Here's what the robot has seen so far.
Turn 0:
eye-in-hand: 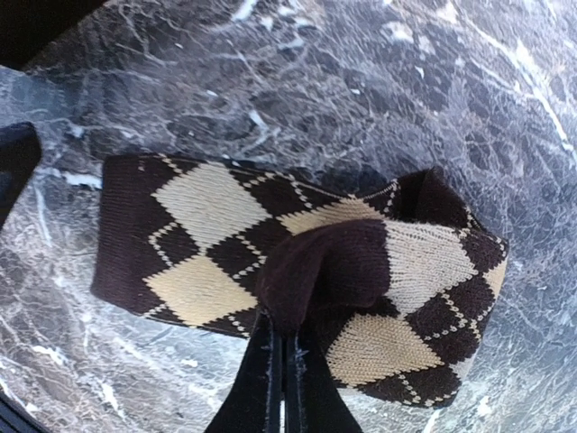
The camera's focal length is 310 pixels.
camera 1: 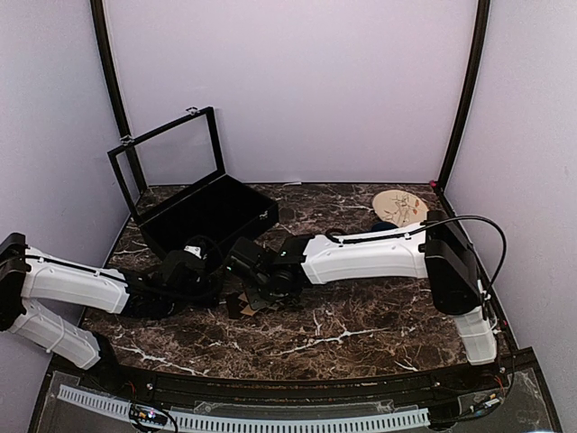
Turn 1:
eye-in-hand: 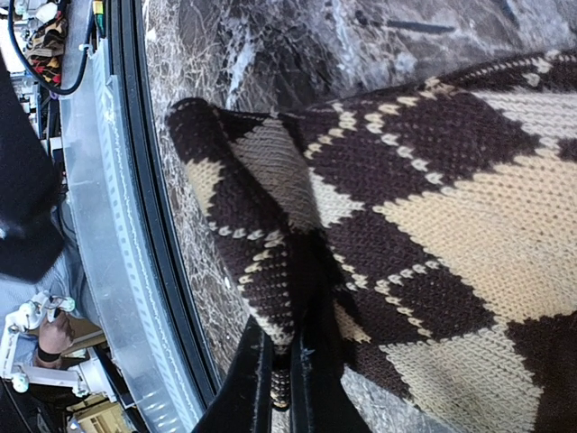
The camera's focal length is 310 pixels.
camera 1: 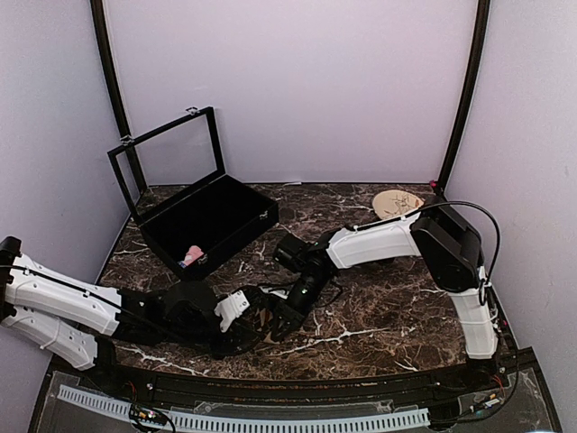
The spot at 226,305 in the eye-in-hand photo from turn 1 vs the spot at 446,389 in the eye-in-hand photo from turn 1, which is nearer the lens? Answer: The spot at 446,389 in the eye-in-hand photo from turn 1
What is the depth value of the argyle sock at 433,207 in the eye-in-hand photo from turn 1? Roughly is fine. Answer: 5 cm
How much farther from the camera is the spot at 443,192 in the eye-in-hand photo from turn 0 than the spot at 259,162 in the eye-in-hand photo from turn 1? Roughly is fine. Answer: 4 cm
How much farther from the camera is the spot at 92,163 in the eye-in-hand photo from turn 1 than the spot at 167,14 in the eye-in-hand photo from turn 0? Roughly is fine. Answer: 17 cm
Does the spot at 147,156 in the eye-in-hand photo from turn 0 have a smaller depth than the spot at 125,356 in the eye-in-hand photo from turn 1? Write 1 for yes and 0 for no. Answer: 1
